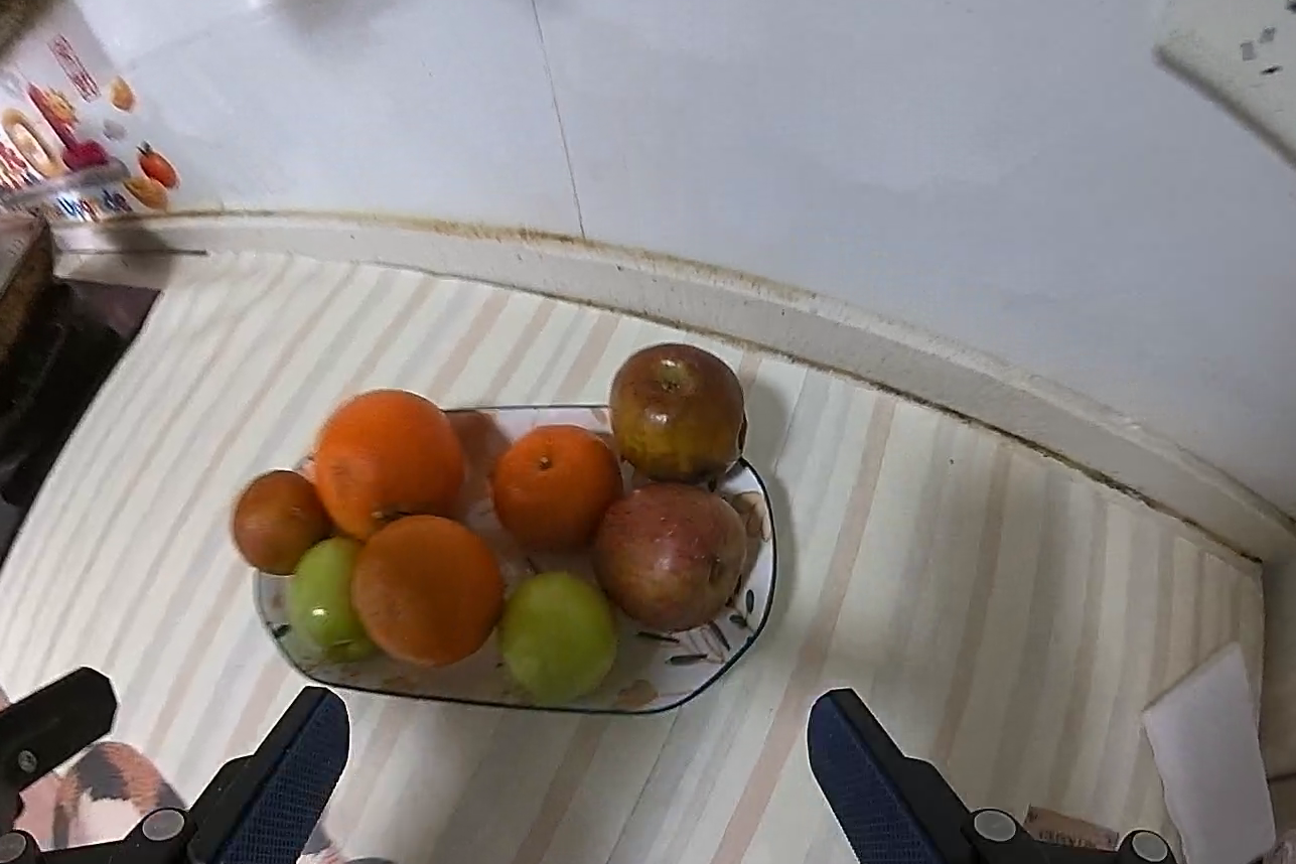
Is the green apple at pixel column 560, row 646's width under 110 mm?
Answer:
Yes
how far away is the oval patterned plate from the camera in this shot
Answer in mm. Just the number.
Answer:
276
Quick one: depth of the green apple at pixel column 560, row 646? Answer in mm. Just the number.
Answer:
243
